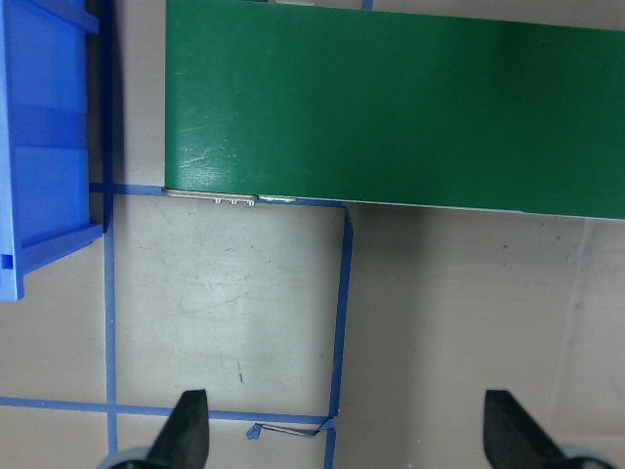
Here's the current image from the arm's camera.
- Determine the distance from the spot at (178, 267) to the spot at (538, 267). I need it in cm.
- 37 centimetres
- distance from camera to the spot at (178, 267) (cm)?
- 46 centimetres
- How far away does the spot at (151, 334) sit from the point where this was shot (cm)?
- 48 centimetres
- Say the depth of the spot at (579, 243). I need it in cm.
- 46 centimetres
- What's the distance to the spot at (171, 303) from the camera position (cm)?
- 47 centimetres
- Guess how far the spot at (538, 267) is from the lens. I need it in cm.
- 47 centimetres
